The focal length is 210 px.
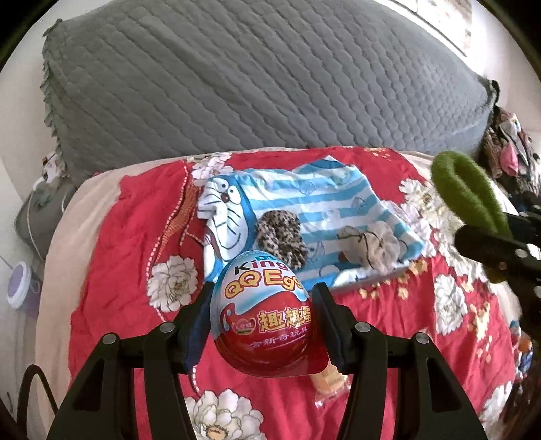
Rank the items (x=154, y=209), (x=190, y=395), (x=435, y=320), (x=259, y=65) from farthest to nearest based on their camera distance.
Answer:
(x=259, y=65) > (x=154, y=209) > (x=435, y=320) > (x=190, y=395)

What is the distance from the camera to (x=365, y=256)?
10.46 inches

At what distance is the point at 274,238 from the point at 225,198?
0.400 feet

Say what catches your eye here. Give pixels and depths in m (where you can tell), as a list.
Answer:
- toy egg (262, 311): 0.079 m
- tray (349, 225)
- leopard scrunchie (281, 234): 0.320 m
- grey quilted headboard (254, 78): 0.436 m

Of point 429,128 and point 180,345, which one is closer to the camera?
point 180,345

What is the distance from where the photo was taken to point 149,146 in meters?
0.490

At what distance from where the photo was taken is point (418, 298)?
262 millimetres

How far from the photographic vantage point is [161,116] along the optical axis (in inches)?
17.57

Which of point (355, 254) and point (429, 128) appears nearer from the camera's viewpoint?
point (355, 254)

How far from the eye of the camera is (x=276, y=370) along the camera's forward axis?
0.263 ft

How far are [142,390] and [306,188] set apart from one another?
17.15 inches

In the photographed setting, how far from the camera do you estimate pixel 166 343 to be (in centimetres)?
6.3

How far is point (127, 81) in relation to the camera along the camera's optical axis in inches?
13.52

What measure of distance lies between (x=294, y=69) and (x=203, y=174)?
373mm

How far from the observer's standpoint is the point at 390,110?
1.792ft

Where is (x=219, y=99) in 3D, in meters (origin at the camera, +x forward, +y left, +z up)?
(0.458, 0.122, 0.344)

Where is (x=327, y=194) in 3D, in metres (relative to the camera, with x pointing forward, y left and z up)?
(0.404, -0.123, 0.074)

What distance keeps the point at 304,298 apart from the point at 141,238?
1.083 feet
